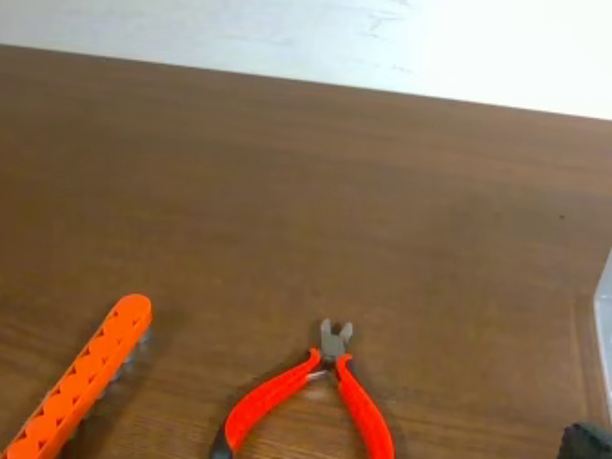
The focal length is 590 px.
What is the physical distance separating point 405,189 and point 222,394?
237 millimetres

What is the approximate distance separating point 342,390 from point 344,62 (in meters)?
0.406

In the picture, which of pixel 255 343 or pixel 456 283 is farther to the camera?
pixel 456 283

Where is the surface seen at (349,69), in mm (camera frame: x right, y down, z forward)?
(44, -164, 617)

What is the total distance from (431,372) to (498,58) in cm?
37.6

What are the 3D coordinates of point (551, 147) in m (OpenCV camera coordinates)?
(0.217, -0.072, 0.533)

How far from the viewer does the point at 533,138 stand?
1.799 ft

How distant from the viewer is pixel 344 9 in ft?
1.917

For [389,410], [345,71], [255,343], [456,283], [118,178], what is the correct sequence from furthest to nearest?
[345,71]
[118,178]
[456,283]
[255,343]
[389,410]

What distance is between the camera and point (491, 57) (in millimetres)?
580

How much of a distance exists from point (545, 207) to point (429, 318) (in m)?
0.166

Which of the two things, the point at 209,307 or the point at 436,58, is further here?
the point at 436,58

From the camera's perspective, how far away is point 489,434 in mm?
286

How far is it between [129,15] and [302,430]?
51.6 cm

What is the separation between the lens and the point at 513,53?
0.575 meters

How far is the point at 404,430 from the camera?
0.935ft

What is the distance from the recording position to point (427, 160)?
505mm

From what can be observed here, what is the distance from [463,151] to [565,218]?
0.367 feet

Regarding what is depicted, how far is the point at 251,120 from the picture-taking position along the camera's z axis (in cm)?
55.1

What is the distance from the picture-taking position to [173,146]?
505 millimetres

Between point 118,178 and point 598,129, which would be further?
point 598,129

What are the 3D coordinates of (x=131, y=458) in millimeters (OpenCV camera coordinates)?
(-80, 105, 264)

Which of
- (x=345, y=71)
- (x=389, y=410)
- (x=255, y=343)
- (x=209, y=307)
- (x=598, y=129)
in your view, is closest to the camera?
(x=389, y=410)
